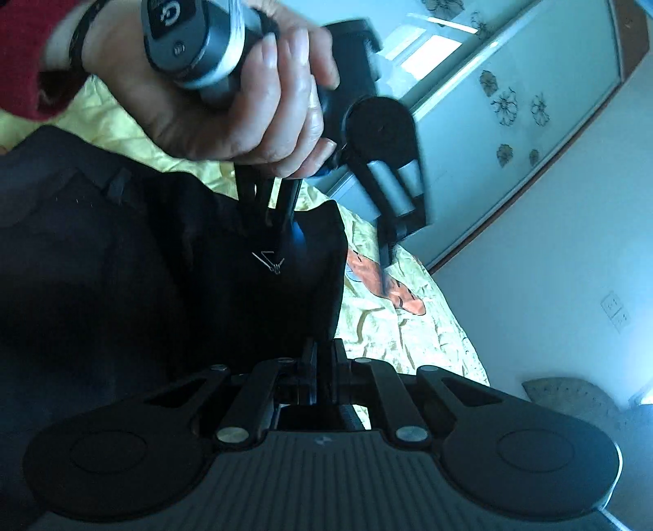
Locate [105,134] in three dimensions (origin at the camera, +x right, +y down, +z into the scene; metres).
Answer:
(-0.202, -0.130, 0.205)

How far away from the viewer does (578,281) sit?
100.4 cm

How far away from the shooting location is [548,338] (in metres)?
1.04

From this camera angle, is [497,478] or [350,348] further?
[350,348]

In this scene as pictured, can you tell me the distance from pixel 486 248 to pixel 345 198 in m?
0.84

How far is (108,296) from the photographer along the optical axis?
0.456 ft

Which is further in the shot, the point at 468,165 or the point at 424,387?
the point at 468,165

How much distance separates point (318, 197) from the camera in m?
0.49

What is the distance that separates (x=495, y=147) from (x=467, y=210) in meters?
0.33

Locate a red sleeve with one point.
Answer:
(25,61)

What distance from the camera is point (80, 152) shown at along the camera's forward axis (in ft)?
0.54

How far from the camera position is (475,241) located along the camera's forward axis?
143.0 cm

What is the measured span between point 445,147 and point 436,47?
381 mm

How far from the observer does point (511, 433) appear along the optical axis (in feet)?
0.17

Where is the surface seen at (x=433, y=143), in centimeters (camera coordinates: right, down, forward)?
(37.8, -45.9, 94.5)

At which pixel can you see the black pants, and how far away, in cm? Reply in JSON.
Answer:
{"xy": [123, 286], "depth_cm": 15.0}

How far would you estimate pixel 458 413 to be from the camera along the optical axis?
0.199 feet

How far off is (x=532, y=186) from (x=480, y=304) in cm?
68.2

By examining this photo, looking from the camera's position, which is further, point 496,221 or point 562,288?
point 496,221

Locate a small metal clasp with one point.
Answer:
(269, 261)
